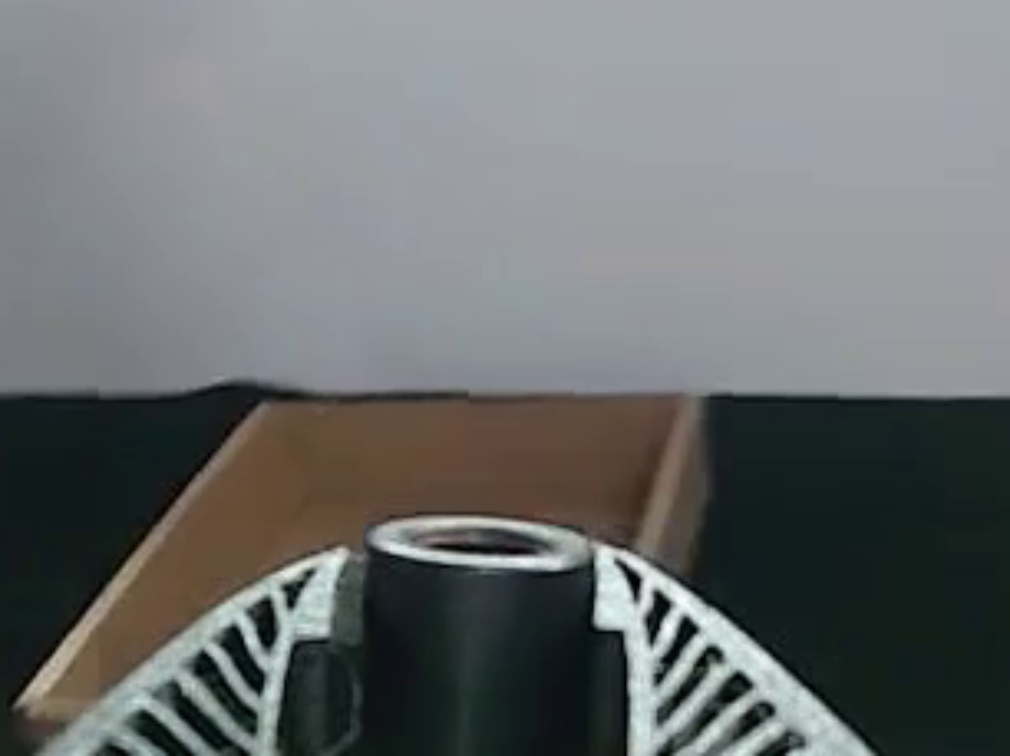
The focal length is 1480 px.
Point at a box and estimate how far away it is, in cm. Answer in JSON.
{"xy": [427, 477], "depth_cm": 49.3}
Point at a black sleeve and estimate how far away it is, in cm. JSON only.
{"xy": [463, 731], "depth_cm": 11.9}
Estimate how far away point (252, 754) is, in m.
0.10
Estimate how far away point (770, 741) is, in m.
0.10
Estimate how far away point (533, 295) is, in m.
0.54
